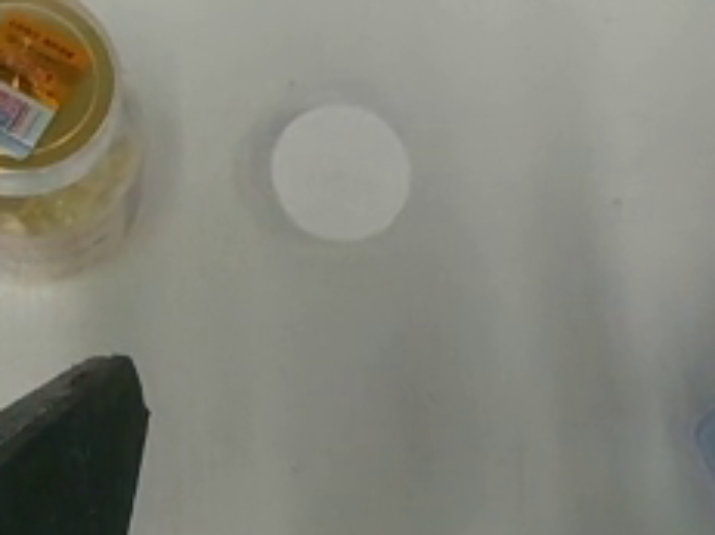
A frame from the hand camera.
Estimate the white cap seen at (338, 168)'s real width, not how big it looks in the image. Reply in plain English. Close to 39 millimeters.
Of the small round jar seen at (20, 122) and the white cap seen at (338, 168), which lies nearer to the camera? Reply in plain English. That would be the small round jar.
